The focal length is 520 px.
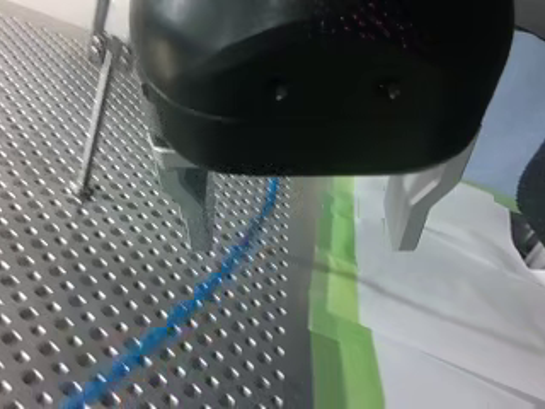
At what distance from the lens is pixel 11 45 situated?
592mm

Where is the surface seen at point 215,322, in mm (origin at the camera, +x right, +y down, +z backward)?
(-37, 77, -334)

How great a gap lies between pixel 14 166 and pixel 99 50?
0.402 ft

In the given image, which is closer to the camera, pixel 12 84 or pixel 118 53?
pixel 118 53

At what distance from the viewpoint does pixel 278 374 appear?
31.9 centimetres

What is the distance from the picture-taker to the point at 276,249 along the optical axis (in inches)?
17.09

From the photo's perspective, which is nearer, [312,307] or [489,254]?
[312,307]

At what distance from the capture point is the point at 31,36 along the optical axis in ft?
2.09

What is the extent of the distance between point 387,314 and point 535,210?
43.4cm

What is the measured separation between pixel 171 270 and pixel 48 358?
11.2 cm

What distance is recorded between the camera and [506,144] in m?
0.96

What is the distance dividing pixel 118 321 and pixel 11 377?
68 mm

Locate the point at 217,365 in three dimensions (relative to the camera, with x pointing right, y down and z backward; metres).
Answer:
(-0.033, 0.096, -0.305)

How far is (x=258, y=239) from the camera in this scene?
0.44 metres

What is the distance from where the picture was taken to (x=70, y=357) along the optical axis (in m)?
0.27

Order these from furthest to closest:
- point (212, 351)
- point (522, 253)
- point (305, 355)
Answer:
point (522, 253) → point (305, 355) → point (212, 351)

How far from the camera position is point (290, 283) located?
0.40 m

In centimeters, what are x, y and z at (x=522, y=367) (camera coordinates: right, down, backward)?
(21.0, 13.7, -43.9)

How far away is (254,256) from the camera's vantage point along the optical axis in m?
0.41

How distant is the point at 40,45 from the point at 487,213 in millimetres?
634

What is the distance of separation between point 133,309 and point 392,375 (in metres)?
0.18

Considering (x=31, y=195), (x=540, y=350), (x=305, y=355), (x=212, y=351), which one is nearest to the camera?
(x=212, y=351)

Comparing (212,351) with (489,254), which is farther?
(489,254)
